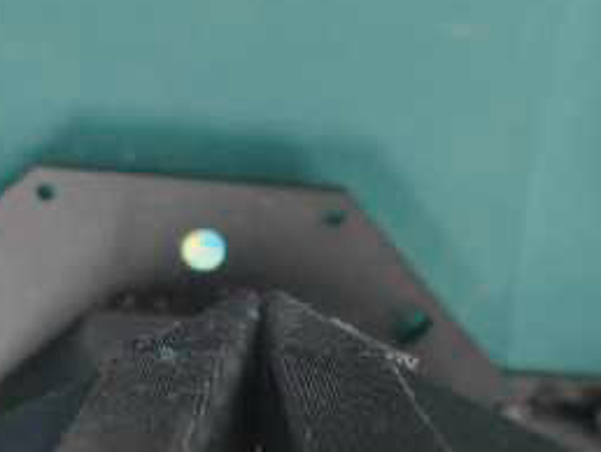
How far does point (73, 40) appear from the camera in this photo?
1.354 feet

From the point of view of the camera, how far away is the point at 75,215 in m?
0.418

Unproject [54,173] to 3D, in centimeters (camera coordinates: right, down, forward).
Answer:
(-6.9, -1.5, 41.3)

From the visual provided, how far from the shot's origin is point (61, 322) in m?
0.428

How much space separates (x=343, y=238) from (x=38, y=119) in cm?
9.3

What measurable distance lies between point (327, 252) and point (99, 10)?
0.094 m

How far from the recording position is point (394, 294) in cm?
43.0

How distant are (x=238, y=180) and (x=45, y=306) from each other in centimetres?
6.7

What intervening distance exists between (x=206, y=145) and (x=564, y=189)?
10.5cm

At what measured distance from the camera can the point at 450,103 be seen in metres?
0.424

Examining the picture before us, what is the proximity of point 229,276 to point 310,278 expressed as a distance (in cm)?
2.3

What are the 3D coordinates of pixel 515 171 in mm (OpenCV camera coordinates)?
(62, -16, 431)

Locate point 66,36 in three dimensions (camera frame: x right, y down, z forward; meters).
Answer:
(-0.065, -0.053, 0.412)

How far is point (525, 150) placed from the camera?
1.409 feet

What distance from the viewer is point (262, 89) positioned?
16.54 inches

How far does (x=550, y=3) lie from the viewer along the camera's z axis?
416 mm

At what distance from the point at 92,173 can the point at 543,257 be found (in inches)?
5.31

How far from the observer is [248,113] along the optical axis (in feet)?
1.384
